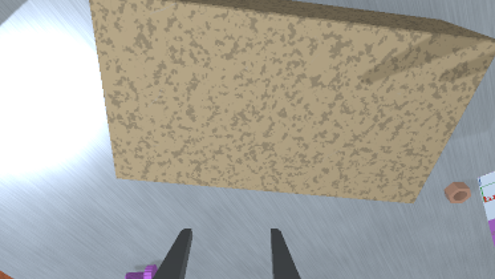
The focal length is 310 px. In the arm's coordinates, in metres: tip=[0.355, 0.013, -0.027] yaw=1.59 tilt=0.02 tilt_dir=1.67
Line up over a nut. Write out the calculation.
Nut: pixel (457, 195)
Where the gripper would land: (235, 142)
Gap right in the picture ≈ 0.183 m
Gap up in the picture ≈ -0.086 m
Picture right, in the arm's axes = (cos(yaw), sin(yaw)) = (cos(1.59), sin(1.59)) = (-0.019, 1.000)
Picture up, in the arm's axes = (-sin(yaw), cos(yaw)) = (-1.000, -0.019)
Move = gap right × picture right + gap up × picture up = 0.183 × (-0.019, 1.000) + (-0.086) × (-1.000, -0.019) = (0.083, 0.185) m
New position = tip + move = (0.355, 0.013) + (0.083, 0.185) = (0.438, 0.198) m
Length of the move = √(0.083² + 0.185²) = 0.203 m
Lined up to begin with (within 0.02 m)? 0.203 ≥ 0.02, so no
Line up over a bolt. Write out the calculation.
Bolt: pixel (142, 274)
Where the gripper would land: (235, 142)
Gap right in the picture ≈ -0.098 m
Gap up in the picture ≈ -0.176 m
Picture right, in the arm's axes = (cos(yaw), sin(yaw)) = (cos(1.59), sin(1.59)) = (-0.019, 1.000)
Picture up, in the arm's axes = (-sin(yaw), cos(yaw)) = (-1.000, -0.019)
Move = gap right × picture right + gap up × picture up = -0.098 × (-0.019, 1.000) + (-0.176) × (-1.000, -0.019) = (0.178, -0.095) m
New position = tip + move = (0.355, 0.013) + (0.178, -0.095) = (0.533, -0.082) m
Length of the move = √(0.178² + (-0.095)²) = 0.202 m
Lined up to begin with (within 0.02 m)? 0.202 ≥ 0.02, so no
